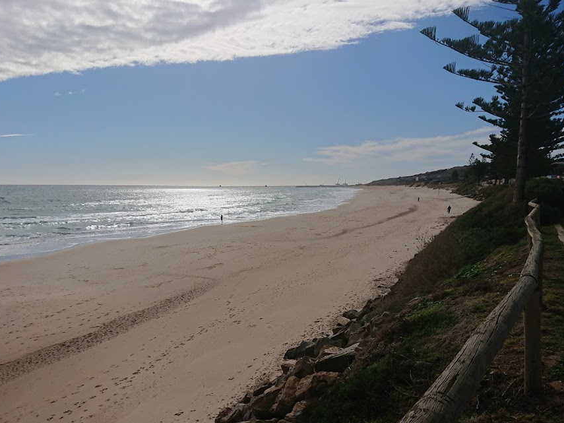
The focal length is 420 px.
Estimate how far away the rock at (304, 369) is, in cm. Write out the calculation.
Edges: (292, 369), (313, 369)
True size ≈ 29.8 cm
Apparent size = 313 − 292 = 21 px
Distance from the camera = focal length × true size ÷ apparent size = 420 × 29.8 ÷ 21 = 596.0 cm
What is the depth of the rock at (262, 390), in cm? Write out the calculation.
Edges: (252, 396), (273, 382)
True size ≈ 36.9 cm
Apparent size = √((273 − 252)² + (396 − 382)²) = 25 px
Distance from the camera = focal length × true size ÷ apparent size = 420 × 36.9 ÷ 25 = 619.9 cm
